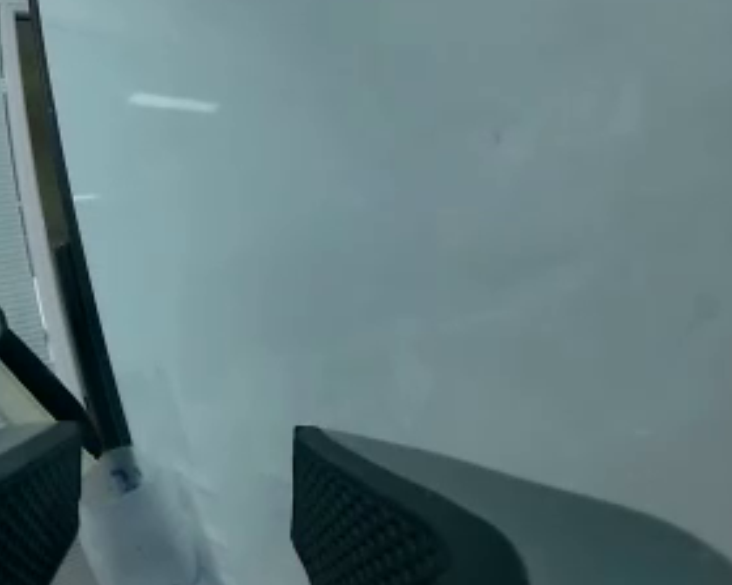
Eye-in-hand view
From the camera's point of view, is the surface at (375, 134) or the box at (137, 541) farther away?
The box at (137, 541)
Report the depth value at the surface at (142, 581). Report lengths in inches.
Approx. 7.6 in
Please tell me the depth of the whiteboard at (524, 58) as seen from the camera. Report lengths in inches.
Approx. 4.1 in
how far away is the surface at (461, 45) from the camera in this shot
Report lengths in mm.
Approx. 108 mm
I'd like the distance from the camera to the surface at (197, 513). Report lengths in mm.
Approx. 229 mm
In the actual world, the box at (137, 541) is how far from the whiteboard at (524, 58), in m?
Approx. 0.288 m
